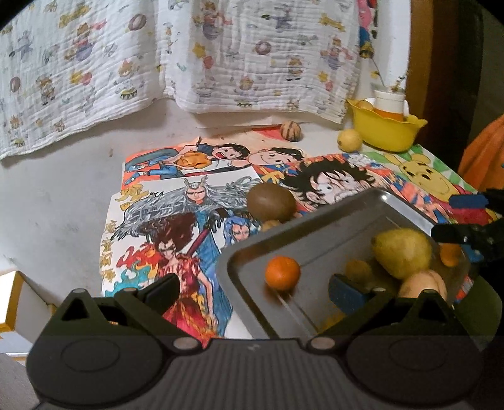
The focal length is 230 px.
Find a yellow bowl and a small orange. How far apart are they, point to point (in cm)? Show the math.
Yellow bowl: pixel (387, 134), depth ≈ 46.9 cm
Small orange: pixel (282, 273), depth ≈ 20.5 cm
Gap across the image ≈ 38.6 cm
Depth gap = 46.9 − 20.5 = 26.4 cm
Distance = √(gap across the image² + depth gap²) = √(38.6² + 26.4²) = 46.8 cm
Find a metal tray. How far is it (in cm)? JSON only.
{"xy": [323, 239], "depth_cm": 27.4}
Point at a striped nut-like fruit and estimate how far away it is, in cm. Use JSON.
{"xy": [289, 130], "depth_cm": 51.9}
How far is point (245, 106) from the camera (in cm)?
46.2
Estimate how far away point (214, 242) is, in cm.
28.2
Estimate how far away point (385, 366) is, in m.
0.04
